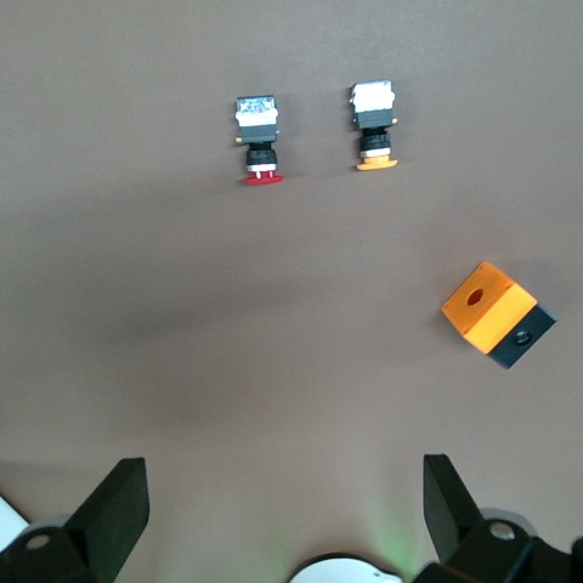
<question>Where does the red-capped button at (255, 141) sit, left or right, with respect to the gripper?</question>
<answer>left</answer>
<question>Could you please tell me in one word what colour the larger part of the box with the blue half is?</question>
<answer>Orange-and-black</answer>
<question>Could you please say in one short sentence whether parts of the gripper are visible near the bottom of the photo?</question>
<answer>Yes, dark gripper fingers are visible at the bottom left and bottom right.</answer>
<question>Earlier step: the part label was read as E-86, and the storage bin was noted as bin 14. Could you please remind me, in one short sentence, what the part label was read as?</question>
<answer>The part label was read as E-86.</answer>
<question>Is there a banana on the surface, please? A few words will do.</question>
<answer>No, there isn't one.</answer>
